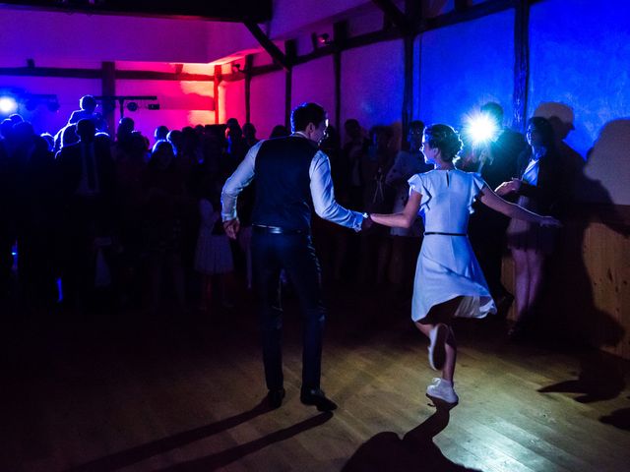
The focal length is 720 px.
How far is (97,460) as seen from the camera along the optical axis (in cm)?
332

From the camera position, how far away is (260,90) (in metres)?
12.7

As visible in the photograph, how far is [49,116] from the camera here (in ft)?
46.1

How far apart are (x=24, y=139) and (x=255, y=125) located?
22.2ft

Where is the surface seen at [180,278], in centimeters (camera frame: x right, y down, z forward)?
(-121, 39, 648)

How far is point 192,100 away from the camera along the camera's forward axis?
1552 centimetres

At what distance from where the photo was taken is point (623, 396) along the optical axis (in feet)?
13.8

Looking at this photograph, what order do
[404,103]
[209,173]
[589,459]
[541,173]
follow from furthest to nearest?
[404,103] > [209,173] > [541,173] > [589,459]

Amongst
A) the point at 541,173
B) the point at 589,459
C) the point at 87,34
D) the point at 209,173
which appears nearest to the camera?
the point at 589,459

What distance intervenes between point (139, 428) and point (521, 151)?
3.79 meters

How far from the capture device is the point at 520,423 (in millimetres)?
3764

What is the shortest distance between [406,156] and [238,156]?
204 cm

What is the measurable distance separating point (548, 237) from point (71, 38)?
1090cm

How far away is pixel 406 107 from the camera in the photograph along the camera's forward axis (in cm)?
815

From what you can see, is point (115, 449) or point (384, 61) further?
point (384, 61)

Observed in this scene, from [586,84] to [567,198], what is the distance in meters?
0.90

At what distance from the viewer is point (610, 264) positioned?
17.0ft

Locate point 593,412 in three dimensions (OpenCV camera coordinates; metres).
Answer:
(1.52, 0.97, 3.93)

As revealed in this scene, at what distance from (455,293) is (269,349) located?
1041 millimetres

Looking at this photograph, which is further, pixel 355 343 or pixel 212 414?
pixel 355 343

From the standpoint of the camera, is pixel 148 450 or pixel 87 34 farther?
pixel 87 34

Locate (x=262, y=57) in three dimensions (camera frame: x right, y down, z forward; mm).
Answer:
(-925, -3136, 12602)

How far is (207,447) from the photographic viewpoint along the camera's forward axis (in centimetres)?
344
